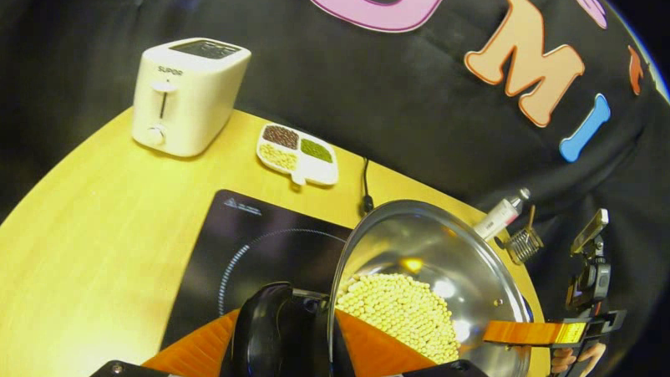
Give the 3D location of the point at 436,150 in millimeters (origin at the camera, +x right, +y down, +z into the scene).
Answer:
(250, -102, 613)

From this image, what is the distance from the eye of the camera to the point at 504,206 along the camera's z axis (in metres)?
0.542

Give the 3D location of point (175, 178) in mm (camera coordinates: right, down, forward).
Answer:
(-204, -16, 299)

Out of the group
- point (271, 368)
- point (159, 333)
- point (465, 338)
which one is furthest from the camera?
point (465, 338)

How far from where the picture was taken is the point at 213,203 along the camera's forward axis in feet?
0.821

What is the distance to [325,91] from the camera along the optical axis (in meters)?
0.523

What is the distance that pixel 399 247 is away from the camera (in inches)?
9.42

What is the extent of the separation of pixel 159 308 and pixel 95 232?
4.48 inches

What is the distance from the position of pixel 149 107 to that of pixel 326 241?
11.59 inches

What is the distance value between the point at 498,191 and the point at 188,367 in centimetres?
83.8

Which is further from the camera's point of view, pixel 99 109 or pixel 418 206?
pixel 99 109

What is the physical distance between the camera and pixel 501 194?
0.708 meters

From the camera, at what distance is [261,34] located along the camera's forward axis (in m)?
0.434

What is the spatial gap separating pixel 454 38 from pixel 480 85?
0.132 meters

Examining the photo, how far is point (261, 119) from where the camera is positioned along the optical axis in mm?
525

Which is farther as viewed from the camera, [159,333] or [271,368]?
[159,333]

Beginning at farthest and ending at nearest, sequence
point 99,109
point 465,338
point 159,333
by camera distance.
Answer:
point 99,109 > point 465,338 > point 159,333

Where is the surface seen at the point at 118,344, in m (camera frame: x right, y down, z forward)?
(-0.169, 0.149, 0.126)

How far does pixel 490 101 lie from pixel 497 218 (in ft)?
0.998

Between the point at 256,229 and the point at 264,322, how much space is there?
15.9 centimetres

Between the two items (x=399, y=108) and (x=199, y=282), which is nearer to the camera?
(x=199, y=282)

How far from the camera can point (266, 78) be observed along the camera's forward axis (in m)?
0.497

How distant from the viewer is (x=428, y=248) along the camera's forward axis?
25.2 cm
